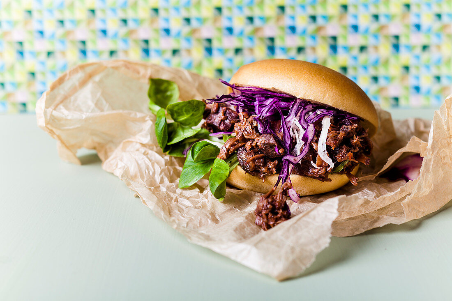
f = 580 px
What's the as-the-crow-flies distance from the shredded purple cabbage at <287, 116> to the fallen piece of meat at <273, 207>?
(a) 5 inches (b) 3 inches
b
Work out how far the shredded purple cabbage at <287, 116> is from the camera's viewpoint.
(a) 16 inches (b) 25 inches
a
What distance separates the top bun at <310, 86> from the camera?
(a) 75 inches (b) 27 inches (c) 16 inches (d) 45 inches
c
